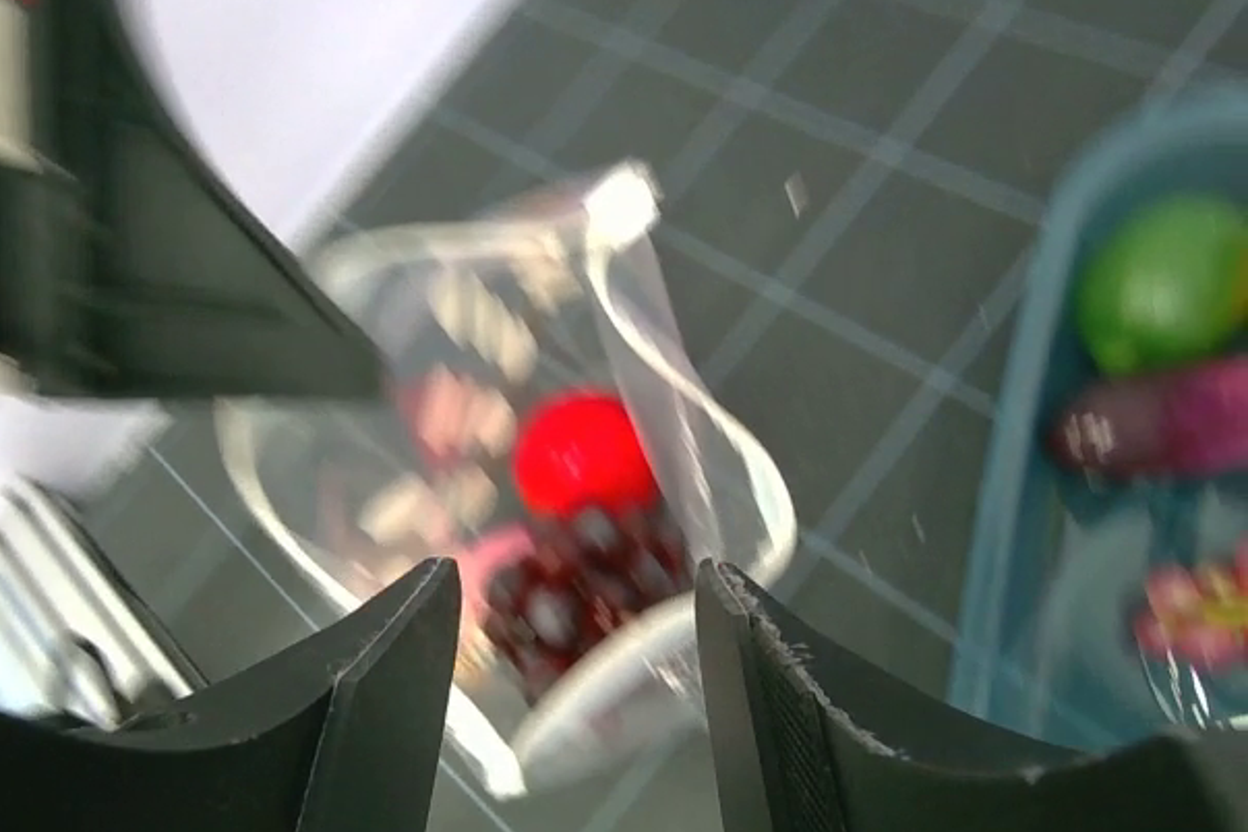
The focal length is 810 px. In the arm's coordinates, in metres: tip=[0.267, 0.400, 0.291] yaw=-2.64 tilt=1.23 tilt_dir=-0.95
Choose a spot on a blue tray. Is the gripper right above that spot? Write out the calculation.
Blue tray: pixel (1048, 667)
Spot straight below the gripper: (757, 695)
Offset right in the image ≈ 0.131 m
Offset up in the image ≈ 0.009 m
Image right, in the arm's axes = (cos(yaw), sin(yaw)) = (cos(-2.64), sin(-2.64)) = (-0.877, -0.481)
Image up, in the arm's axes = (-sin(yaw), cos(yaw)) = (0.481, -0.877)
Move = offset right × image right + offset up × image up = 0.131 × (-0.877, -0.481) + 0.009 × (0.481, -0.877) = (-0.111, -0.071) m
Target = tip + move = (0.267, 0.400) + (-0.111, -0.071) = (0.156, 0.329) m
Distance to move = √((-0.111)² + (-0.071)²) = 0.132 m
Lined up (within 0.02 m)? 0.132 ≥ 0.02, so no
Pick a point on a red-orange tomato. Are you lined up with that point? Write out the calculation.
Red-orange tomato: pixel (578, 458)
Spot straight below the gripper: (757, 695)
Offset right in the image ≈ -0.072 m
Offset up in the image ≈ 0.108 m
Image right, in the arm's axes = (cos(yaw), sin(yaw)) = (cos(-2.64), sin(-2.64)) = (-0.877, -0.481)
Image up, in the arm's axes = (-sin(yaw), cos(yaw)) = (0.481, -0.877)
Move = offset right × image right + offset up × image up = -0.072 × (-0.877, -0.481) + 0.108 × (0.481, -0.877) = (0.115, -0.060) m
Target = tip + move = (0.267, 0.400) + (0.115, -0.060) = (0.382, 0.340) m
Distance to move = √(0.115² + (-0.060)²) = 0.130 m
Lined up (within 0.02 m)? 0.130 ≥ 0.02, so no
